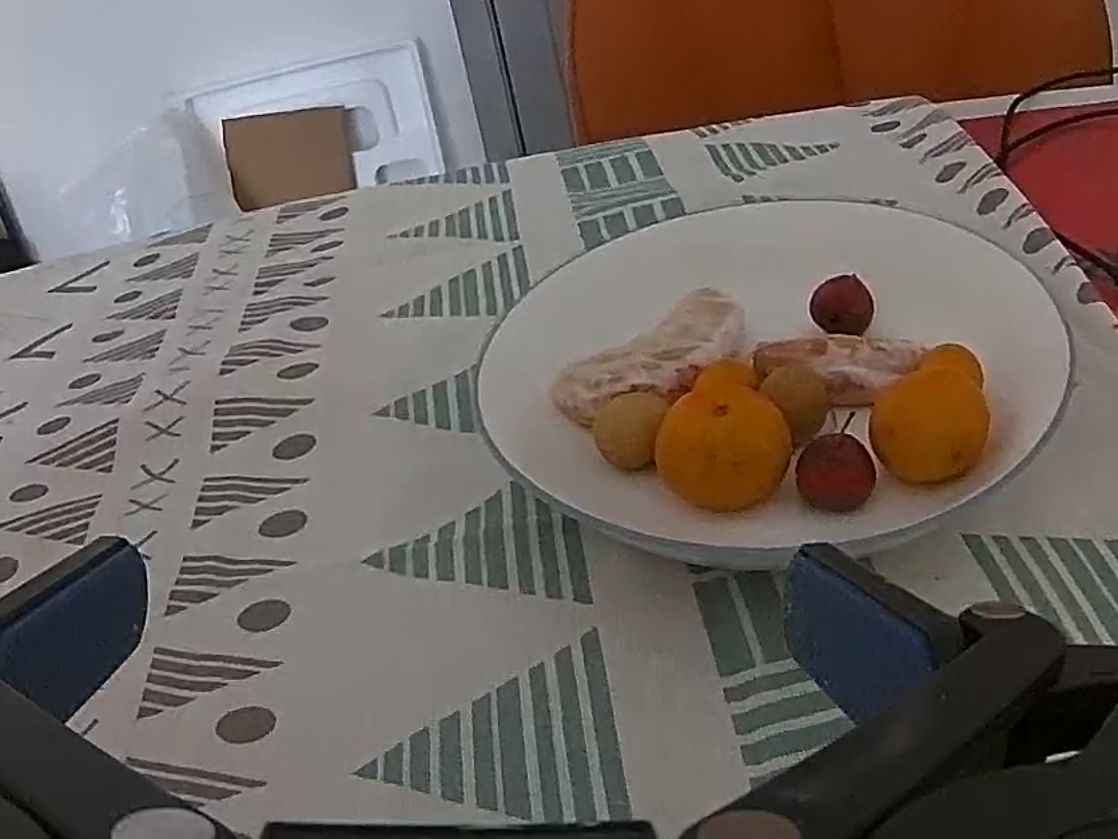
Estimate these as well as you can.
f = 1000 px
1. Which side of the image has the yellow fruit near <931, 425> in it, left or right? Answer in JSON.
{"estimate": "right"}
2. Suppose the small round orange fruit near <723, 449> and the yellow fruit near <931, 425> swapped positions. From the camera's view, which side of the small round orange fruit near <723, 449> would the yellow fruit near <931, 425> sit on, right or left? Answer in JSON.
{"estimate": "left"}
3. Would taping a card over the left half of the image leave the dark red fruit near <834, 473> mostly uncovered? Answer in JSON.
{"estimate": "yes"}
